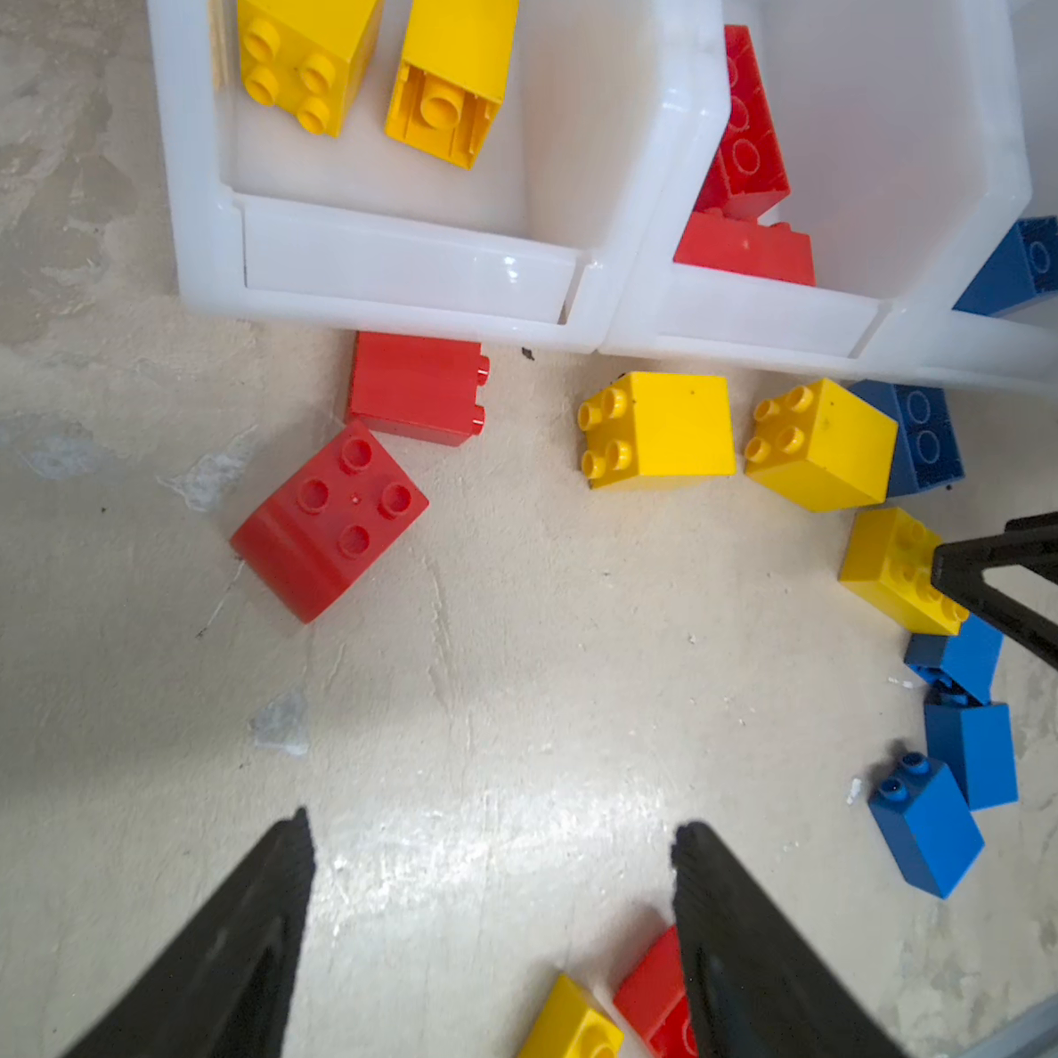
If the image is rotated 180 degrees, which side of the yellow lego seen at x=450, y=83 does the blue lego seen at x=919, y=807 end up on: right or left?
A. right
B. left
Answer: B.
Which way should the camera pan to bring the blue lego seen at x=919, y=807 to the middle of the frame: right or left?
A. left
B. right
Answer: B.
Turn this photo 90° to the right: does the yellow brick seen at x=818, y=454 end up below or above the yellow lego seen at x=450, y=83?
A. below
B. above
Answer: A.
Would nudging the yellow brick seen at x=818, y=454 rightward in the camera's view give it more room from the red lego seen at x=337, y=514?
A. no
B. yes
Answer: B.
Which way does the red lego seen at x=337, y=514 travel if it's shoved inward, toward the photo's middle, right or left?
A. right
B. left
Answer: A.
